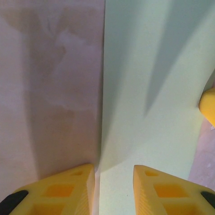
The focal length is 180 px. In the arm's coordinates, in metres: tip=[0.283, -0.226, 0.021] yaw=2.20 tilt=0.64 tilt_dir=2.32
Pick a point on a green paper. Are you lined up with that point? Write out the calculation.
Green paper: at (160, 89)
Where the gripper would land if lowered straight down: (106, 165)
Gap right in the image ≈ 0.037 m
Gap up in the image ≈ 0.039 m
Image right, in the arm's axes = (cos(yaw), sin(yaw)) = (cos(2.20), sin(2.20)) = (-0.589, 0.808)
Image up, in the arm's axes = (-sin(yaw), cos(yaw)) = (-0.808, -0.589)
Move = gap right · image right + gap up · image up = 0.037 · (-0.589, 0.808) + 0.039 · (-0.808, -0.589) = (-0.053, 0.007) m
New position = tip + move = (0.283, -0.226) + (-0.053, 0.007) = (0.230, -0.219) m
Length of the move = √((-0.053)² + 0.007²) = 0.053 m
Lined up (within 0.02 m)? 0.053 ≥ 0.02, so no
